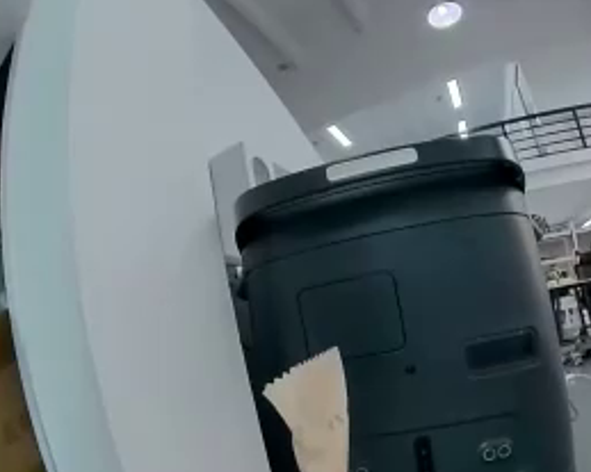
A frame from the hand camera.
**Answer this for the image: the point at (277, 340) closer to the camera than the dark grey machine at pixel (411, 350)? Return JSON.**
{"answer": false}

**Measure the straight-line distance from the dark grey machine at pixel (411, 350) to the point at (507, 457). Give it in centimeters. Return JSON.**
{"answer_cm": 23.4}

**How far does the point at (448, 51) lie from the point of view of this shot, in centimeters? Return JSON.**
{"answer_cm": 503.6}

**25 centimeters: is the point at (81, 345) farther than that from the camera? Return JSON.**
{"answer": true}

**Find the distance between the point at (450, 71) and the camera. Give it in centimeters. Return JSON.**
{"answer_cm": 527.4}

